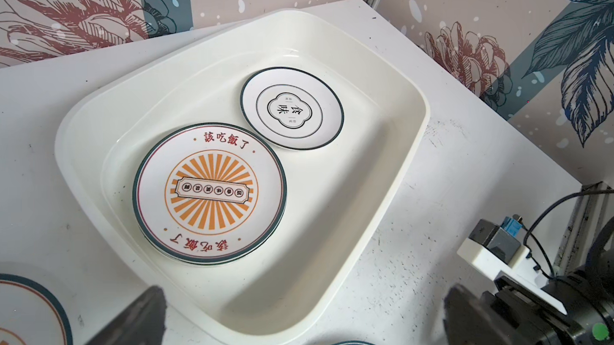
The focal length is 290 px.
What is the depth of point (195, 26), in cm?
58.0
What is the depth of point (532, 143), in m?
0.654
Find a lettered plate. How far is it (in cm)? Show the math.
Position in the image: (208, 180)
Edges: (133, 193), (285, 193)
Span in the image = 285 - 133 = 152 px
True span ≈ 17.9 cm
Distance from the camera = focal length · true span / span in the image = 290 · 17.9 / 152 = 34.2 cm
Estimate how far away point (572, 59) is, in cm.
59.8
